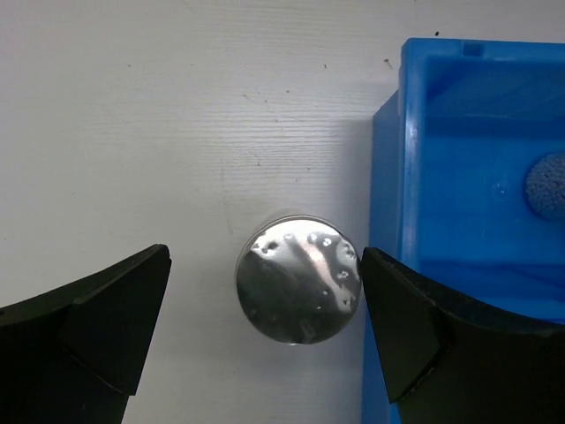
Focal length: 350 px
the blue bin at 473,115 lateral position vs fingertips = right: 17.2 centimeters
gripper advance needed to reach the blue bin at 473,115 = 17.0 centimeters
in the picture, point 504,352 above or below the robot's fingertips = below
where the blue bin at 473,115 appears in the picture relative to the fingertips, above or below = above
